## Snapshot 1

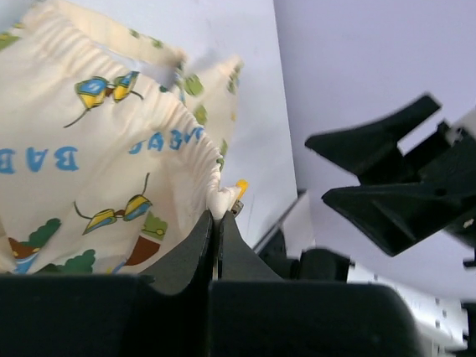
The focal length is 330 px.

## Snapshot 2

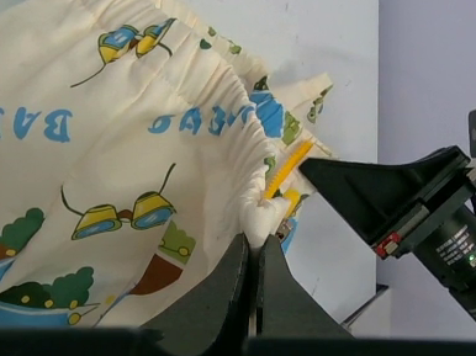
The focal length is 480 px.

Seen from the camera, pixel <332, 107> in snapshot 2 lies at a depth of 604 mm.
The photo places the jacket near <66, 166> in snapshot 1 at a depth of 218 mm.
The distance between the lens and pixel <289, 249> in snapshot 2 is 531 mm.
